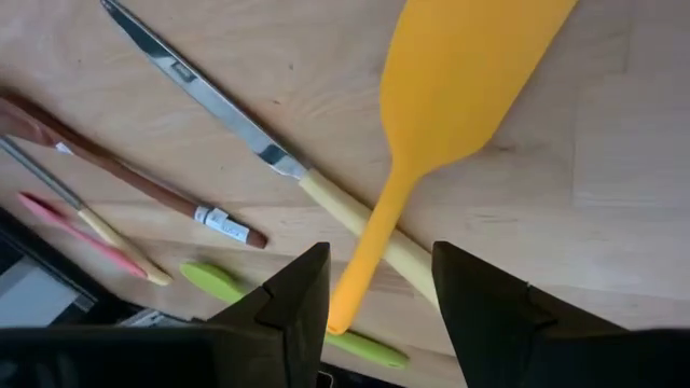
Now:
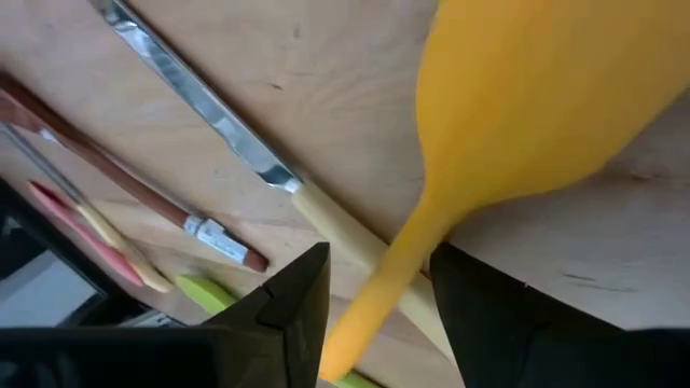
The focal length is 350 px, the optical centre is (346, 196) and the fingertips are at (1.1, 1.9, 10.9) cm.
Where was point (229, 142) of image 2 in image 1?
[245, 141]
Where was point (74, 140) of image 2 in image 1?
[91, 151]
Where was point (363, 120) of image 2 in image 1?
[342, 122]
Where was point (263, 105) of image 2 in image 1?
[268, 114]
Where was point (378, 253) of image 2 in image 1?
[366, 218]
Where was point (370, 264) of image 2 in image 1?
[359, 228]
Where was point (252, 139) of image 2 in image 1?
[265, 137]
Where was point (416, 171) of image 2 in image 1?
[382, 154]
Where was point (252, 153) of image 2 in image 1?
[266, 149]
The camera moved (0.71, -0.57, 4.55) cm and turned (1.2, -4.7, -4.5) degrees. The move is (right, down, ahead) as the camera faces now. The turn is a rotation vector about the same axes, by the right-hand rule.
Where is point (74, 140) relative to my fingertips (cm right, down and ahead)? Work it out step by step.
In image 1: (91, 151)
Lens distortion: small
Without the rotation = (91, 151) rotated by (-1.2, 4.7, 4.5) degrees = (137, 143)
Parallax in x = 137 - 74 = 63 px
Pixels from centre = 137 - 346 = -209 px
Depth = (focal length · move right - pixels from centre · move ahead) / parallax = (350 · 0.71 - (-209) · 4.55) / 63 = (248.5 - (-950.95)) / 63 = 1199.45 / 63 = 19.0 cm
Right of the camera ≈ -15.0 cm
Down from the camera ≈ -3.1 cm
Offset = (right, down, depth) - fingertips = (-15.0, -3.1, 19.0) - (1.1, 1.9, 10.9) = (-16.1, -5.0, 8.1) cm
Between the fingers? no
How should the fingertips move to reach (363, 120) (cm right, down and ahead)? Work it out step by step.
In image 1: (342, 122)
Lens distortion: small, but there's too little parallax to triangulate reliably
Estimated depth ≈ 9.6 cm
Right of the camera = (x - centre x) · depth / focal length = (363 - 346) · 9.6 / 350 = 0.5 cm
Down from the camera = (y - centre y) · depth / focal length = (120 - 196) · 9.6 / 350 = -2.1 cm
Offset = (right, down, depth) - fingertips = (0.5, -2.1, 9.6) - (1.1, 1.9, 10.9) = (-0.6, -4.0, -1.3) cm
Between the fingers? no
